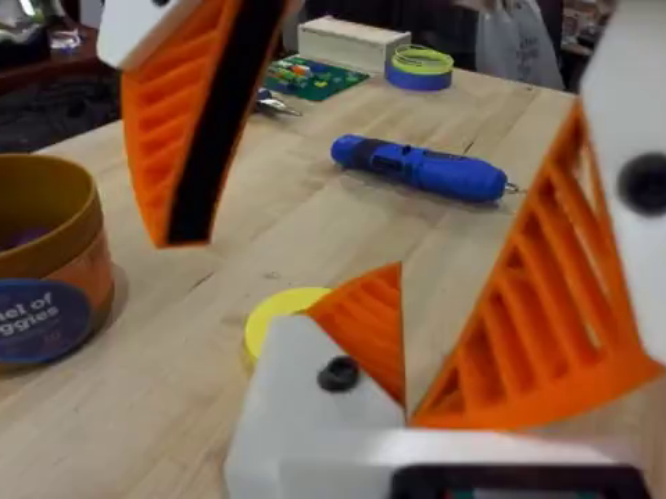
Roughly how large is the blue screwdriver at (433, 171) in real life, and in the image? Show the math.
Physical size ≈ 22.7 cm
Edge pixels: (331, 149), (518, 190)
Size in pixels = √((518 − 331)² + (190 − 149)²) = 191 px
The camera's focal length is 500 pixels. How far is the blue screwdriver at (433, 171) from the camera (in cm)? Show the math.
Depth = focal length × physical size ÷ size in pixels = 500 × 22.7 ÷ 191 = 59.4 cm
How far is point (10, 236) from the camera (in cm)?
38.8
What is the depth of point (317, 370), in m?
0.110
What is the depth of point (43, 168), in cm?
37.3
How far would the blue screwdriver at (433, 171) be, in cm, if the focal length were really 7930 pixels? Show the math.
Depth = focal length × physical size ÷ size in pixels = 7930 × 22.7 ÷ 191 = 942.5 cm
